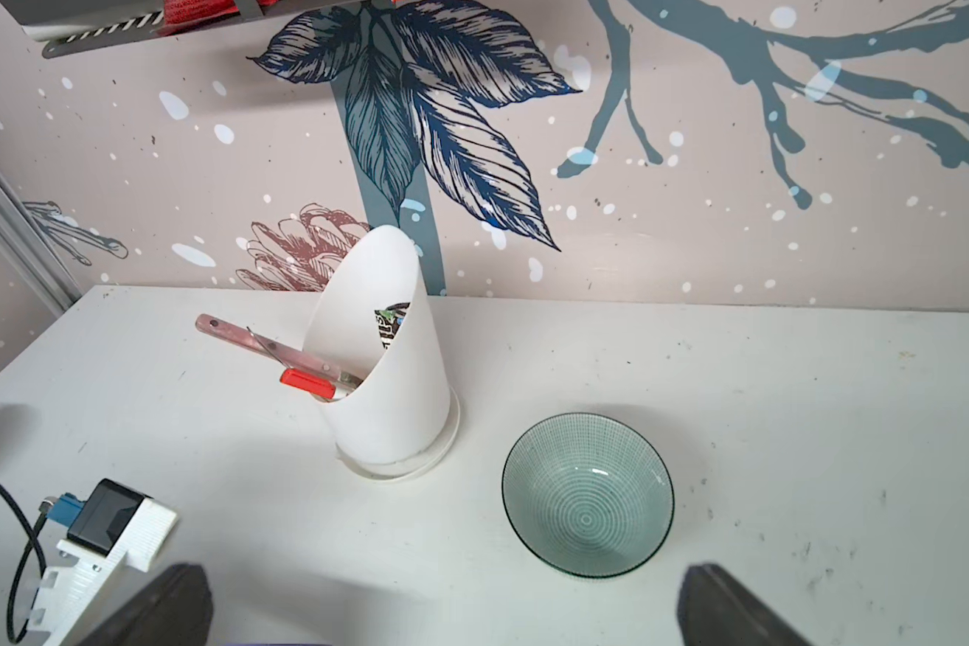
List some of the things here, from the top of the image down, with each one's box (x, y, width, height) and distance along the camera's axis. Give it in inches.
white utensil holder: [303, 226, 156, 253], 15.2 in
red pen: [279, 368, 57, 32], 15.2 in
green ceramic bowl: [502, 413, 172, 165], 14.6 in

